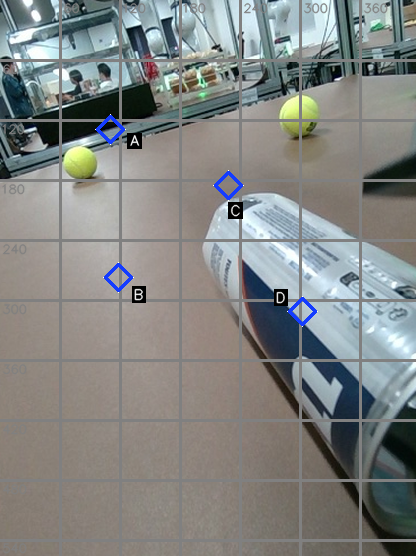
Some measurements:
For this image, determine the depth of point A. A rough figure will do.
The depth is 1.78 m.
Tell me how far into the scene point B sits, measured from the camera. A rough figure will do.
About 0.41 m.
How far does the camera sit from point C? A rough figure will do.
Approximately 0.59 m.
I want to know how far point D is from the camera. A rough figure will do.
Approximately 0.17 m.
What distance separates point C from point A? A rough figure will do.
Around 1.35 m.
